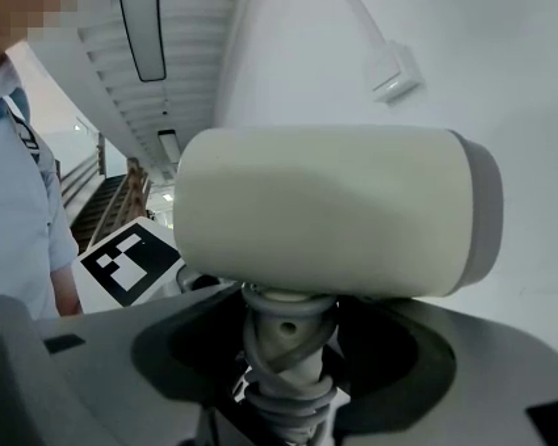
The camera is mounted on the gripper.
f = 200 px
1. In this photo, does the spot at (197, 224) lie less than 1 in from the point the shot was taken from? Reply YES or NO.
NO.
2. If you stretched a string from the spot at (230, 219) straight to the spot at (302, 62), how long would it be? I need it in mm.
About 617 mm.
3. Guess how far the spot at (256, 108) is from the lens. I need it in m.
About 0.886 m.
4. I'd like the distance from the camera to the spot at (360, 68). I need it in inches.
About 12.1 in.
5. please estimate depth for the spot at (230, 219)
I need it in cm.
About 6.4 cm.
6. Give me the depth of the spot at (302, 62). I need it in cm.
About 46.1 cm.
